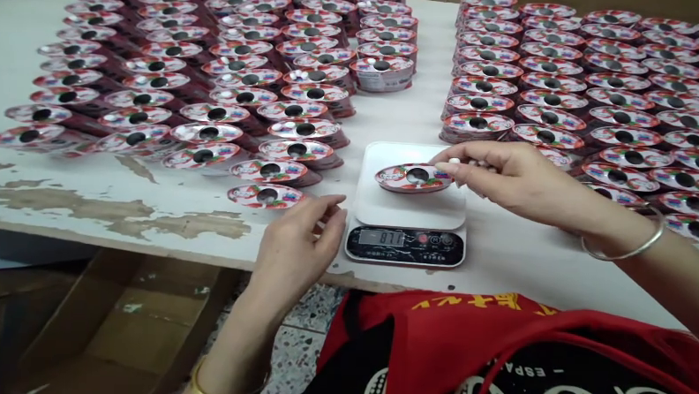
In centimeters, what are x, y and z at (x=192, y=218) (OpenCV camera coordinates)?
(-20.3, 3.2, 44.4)

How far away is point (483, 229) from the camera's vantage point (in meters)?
0.352

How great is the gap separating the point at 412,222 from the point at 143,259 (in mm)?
1165

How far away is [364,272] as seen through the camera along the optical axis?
0.382 meters

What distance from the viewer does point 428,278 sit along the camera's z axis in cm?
36.5

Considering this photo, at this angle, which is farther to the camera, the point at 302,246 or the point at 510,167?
the point at 302,246

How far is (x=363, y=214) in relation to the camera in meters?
0.359

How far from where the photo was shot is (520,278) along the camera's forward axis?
1.149ft

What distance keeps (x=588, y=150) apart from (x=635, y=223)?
0.243 meters

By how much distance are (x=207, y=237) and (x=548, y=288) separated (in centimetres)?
45.1

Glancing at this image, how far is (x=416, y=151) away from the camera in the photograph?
0.359 meters

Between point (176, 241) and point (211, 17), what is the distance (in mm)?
466

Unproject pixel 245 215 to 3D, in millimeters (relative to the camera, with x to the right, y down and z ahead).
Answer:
(-133, 27, 426)

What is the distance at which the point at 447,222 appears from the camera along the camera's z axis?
1.102 feet

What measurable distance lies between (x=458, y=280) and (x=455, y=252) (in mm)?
53

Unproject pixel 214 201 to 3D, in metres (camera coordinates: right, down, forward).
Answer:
(-0.177, 0.002, 0.436)

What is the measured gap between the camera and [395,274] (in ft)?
1.223

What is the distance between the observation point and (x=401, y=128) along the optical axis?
1.295 ft

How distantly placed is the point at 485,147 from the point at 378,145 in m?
0.190
